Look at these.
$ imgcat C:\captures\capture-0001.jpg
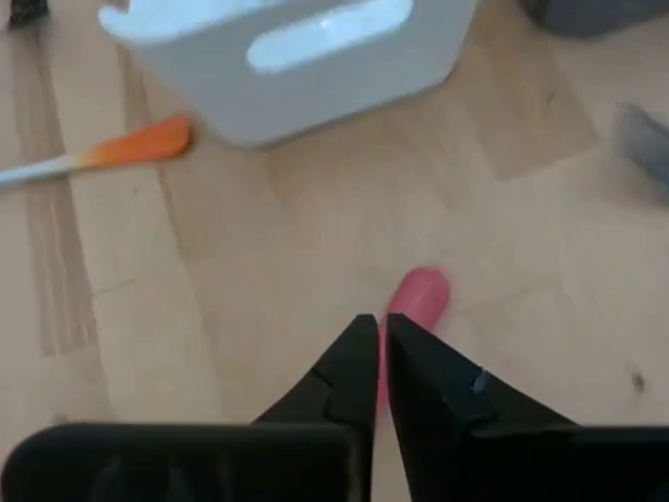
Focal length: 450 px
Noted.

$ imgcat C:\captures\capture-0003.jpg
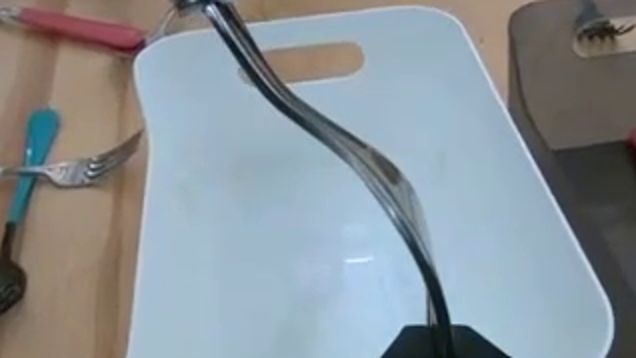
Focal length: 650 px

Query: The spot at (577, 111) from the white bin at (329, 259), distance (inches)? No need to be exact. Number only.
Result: 6
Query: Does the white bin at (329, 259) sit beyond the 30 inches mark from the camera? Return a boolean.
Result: false
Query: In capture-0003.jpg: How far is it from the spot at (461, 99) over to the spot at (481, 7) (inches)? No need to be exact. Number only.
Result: 8
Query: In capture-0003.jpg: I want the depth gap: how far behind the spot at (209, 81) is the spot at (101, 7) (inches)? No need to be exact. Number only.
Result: 8
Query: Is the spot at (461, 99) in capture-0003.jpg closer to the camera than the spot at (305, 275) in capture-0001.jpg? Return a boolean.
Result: false
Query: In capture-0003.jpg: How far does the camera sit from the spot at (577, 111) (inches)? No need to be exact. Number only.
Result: 13
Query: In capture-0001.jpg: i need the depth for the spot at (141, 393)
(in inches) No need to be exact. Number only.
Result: 7
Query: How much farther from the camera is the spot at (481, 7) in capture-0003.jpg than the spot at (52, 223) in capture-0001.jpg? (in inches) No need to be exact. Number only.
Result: 9
